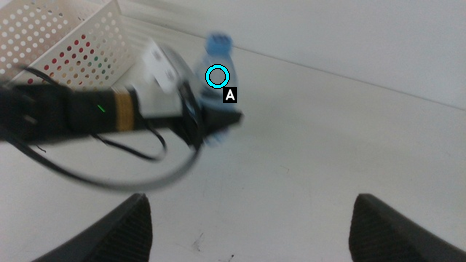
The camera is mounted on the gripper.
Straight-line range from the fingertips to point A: 0.305 m.
